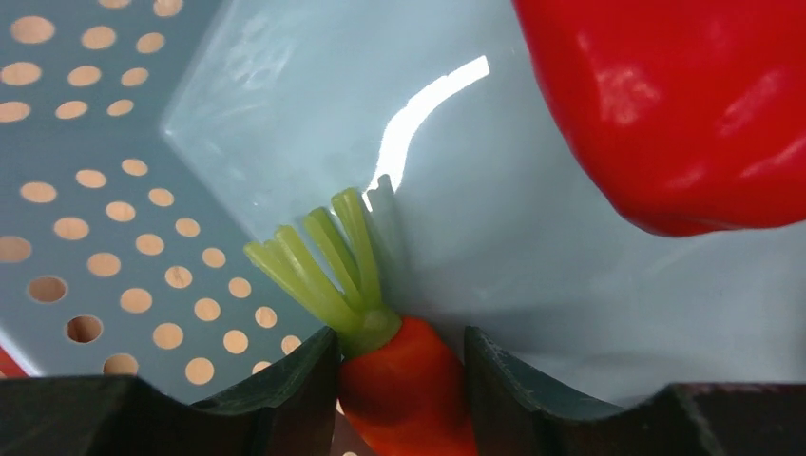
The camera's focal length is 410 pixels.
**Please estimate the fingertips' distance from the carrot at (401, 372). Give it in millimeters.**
24 mm.

